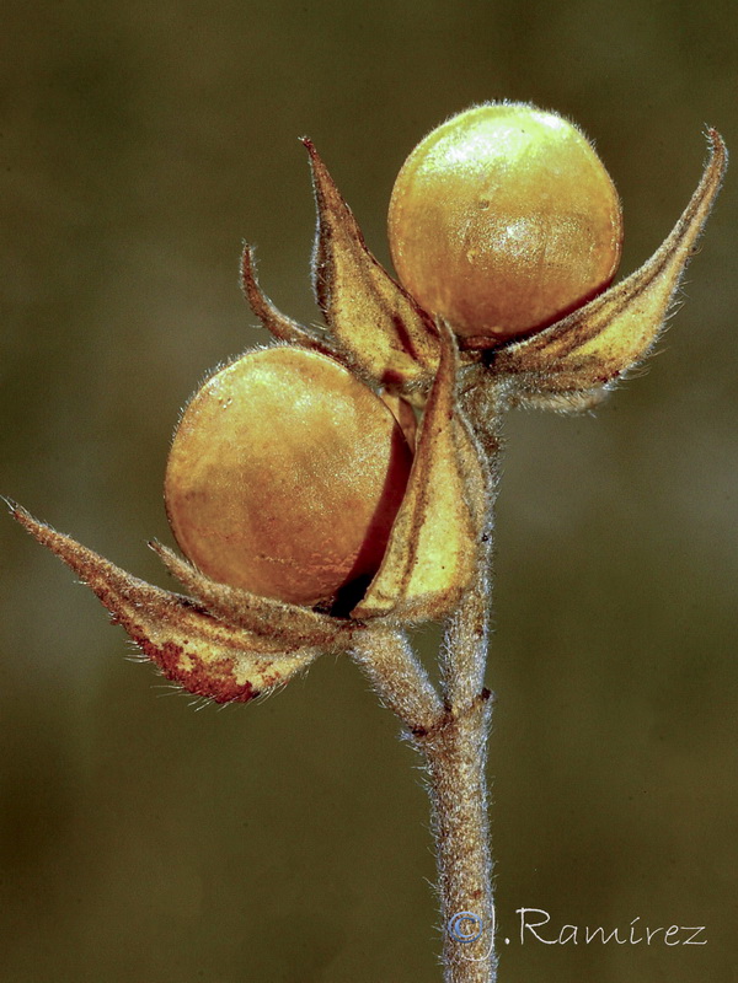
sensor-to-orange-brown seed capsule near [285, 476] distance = 41 millimeters
